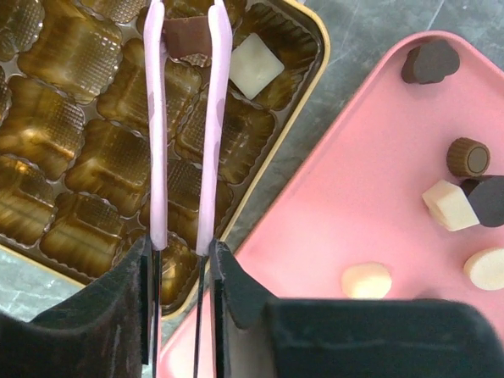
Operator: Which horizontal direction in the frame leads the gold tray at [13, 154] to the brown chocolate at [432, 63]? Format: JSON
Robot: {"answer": "right"}
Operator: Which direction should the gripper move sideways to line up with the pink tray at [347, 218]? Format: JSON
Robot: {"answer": "right"}
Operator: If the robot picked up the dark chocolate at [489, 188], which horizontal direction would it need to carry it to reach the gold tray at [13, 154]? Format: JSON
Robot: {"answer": "left"}
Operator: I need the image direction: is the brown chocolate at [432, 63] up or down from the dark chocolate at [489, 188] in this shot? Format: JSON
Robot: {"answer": "up"}
